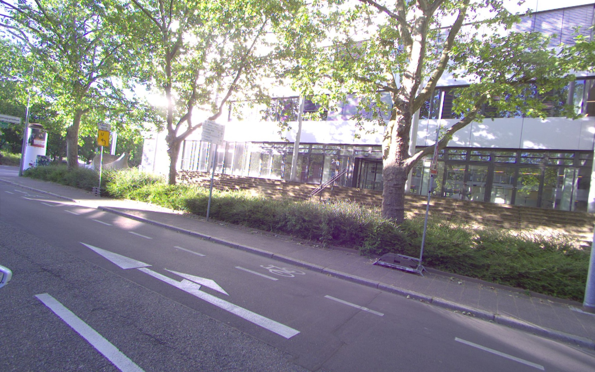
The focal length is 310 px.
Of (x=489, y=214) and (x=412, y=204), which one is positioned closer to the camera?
(x=489, y=214)

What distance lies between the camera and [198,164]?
31.7 meters

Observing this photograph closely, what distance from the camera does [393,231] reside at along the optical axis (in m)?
8.12

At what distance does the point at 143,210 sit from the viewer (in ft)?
40.0

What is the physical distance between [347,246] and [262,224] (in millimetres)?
3152

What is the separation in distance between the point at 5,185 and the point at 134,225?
12.9 m

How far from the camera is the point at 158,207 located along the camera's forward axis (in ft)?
43.3

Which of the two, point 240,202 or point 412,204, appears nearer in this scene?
point 240,202

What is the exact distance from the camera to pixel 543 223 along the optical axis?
40.1 feet

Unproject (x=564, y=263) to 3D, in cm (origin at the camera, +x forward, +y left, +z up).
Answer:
(660, -572, -144)

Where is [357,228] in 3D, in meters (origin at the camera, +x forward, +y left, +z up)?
(8.45, -1.63, -0.91)

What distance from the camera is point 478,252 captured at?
7.74 metres

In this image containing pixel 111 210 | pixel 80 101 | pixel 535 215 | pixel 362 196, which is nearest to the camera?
pixel 111 210

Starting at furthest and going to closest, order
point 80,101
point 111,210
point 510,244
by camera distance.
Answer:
point 80,101, point 111,210, point 510,244

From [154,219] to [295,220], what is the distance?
5.13 metres

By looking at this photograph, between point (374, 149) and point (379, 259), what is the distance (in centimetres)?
1990

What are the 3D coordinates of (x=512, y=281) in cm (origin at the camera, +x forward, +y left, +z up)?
(666, -465, -183)

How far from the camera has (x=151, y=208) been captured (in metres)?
12.8

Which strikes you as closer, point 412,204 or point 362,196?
point 412,204

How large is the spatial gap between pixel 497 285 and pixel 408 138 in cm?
415

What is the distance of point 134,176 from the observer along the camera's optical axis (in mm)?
14987

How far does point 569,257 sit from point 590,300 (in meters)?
1.58

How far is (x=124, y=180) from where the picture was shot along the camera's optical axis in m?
14.7
